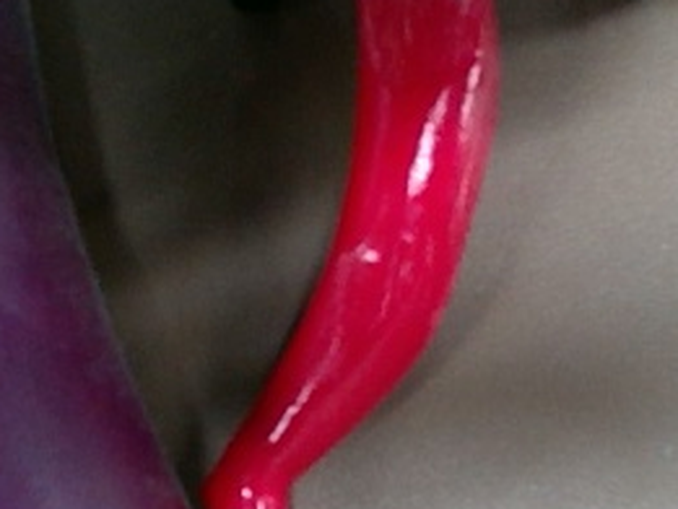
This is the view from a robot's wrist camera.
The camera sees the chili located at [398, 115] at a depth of 4.9 inches.
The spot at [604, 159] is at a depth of 5.5 inches.
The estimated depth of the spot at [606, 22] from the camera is 5.7 inches.
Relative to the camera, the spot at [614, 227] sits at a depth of 5.4 inches.
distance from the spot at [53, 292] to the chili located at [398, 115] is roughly 1.8 inches
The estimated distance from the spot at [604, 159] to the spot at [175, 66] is 2.6 inches.
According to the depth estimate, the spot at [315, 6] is 6.1 inches from the camera.
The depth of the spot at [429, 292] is 5.0 inches.
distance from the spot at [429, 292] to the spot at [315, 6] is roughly 2.1 inches
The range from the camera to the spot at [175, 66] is 6.1 inches.
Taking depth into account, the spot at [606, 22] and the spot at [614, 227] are 1.2 inches apart.
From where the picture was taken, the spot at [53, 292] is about 4.7 inches away.
